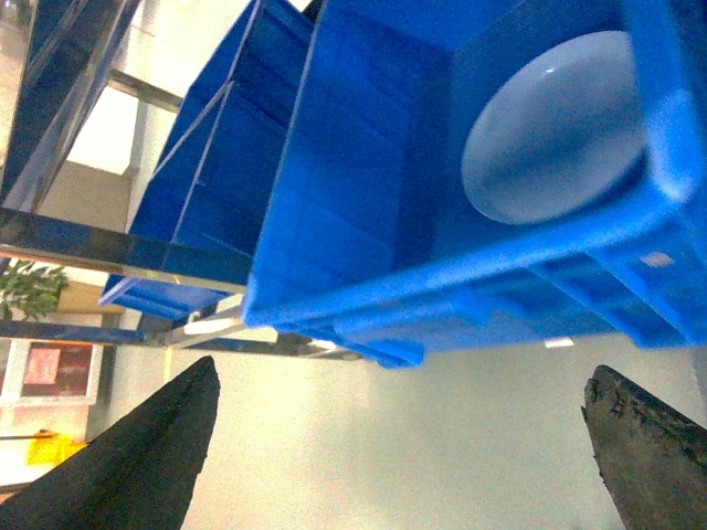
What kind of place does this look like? It looks like an indoor space with a metal rack and a pale floor.
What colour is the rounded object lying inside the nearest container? Whitish grey
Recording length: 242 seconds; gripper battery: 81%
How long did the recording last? The recording lasted 242 seconds.
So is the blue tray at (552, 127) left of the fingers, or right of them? right
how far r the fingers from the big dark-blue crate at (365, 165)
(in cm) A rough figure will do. 43cm
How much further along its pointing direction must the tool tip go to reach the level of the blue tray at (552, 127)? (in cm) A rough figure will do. 35cm
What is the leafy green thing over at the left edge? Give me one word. Plant
